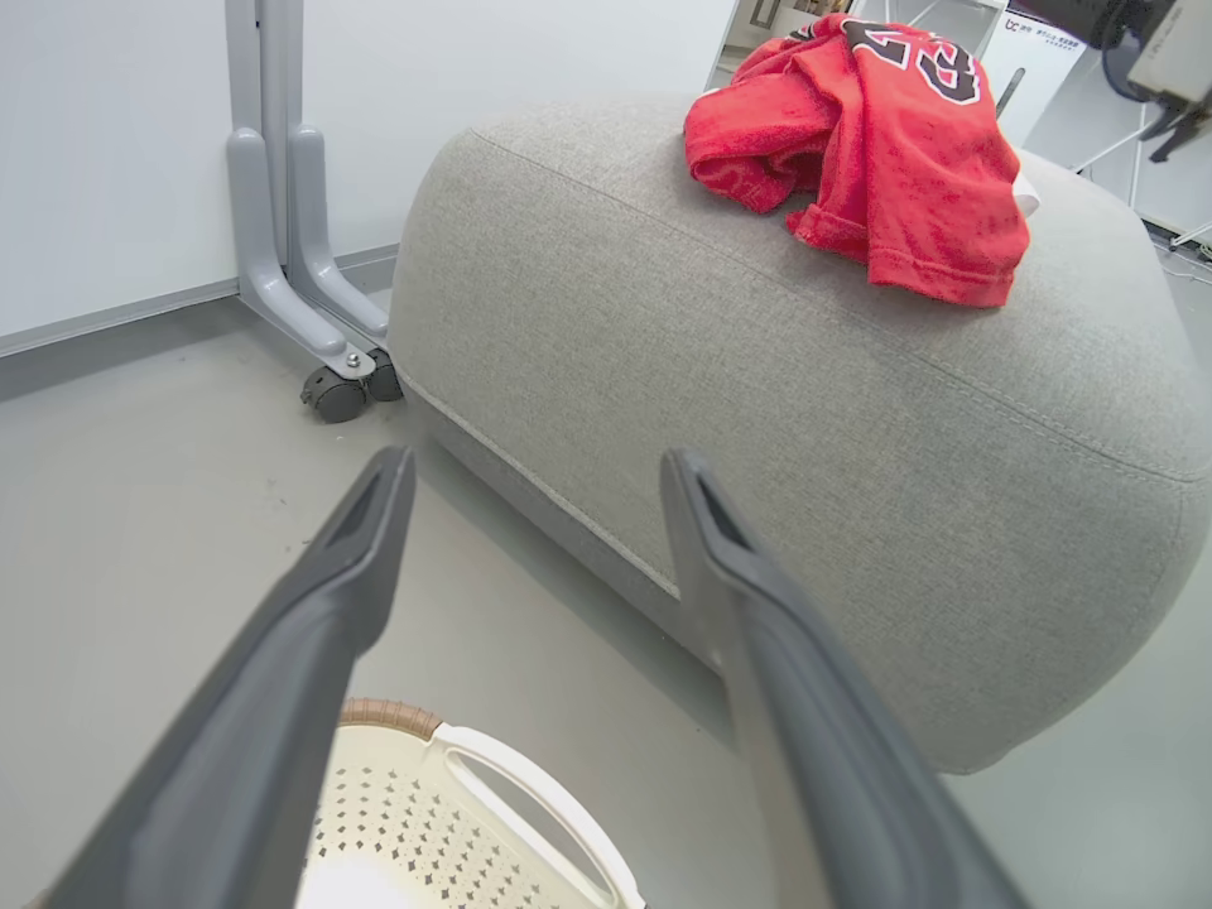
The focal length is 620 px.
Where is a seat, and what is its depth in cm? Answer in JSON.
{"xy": [849, 443], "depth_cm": 32.3}
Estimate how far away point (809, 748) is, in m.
0.061
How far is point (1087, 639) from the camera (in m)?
0.296
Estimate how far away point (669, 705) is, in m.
0.487
